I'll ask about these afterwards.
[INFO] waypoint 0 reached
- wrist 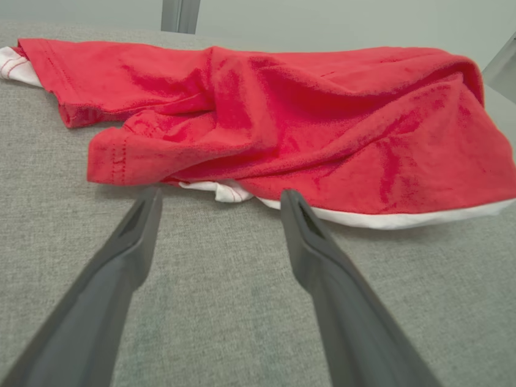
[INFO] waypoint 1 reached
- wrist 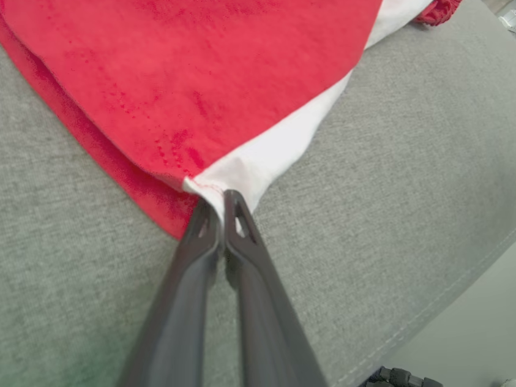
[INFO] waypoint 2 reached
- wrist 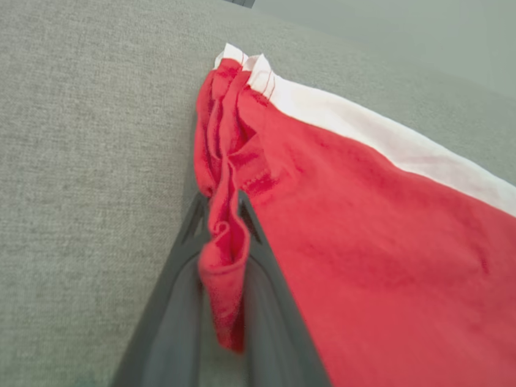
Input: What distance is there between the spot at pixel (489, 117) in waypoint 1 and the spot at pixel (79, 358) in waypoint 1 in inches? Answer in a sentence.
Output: Going straight from the spot at pixel (489, 117) in waypoint 1 to the spot at pixel (79, 358) in waypoint 1 covers 11.8 in.
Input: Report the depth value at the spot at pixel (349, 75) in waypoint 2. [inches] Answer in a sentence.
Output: Measured from the camera, the spot at pixel (349, 75) in waypoint 2 is 10.0 in away.
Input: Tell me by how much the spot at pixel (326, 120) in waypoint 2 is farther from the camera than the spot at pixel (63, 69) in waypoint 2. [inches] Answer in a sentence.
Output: The range offset of the spot at pixel (326, 120) in waypoint 2 beyond the spot at pixel (63, 69) in waypoint 2 is 1.7 in.
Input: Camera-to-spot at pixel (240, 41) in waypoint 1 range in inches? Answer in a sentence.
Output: The spot at pixel (240, 41) in waypoint 1 is at a depth of 4.9 in.
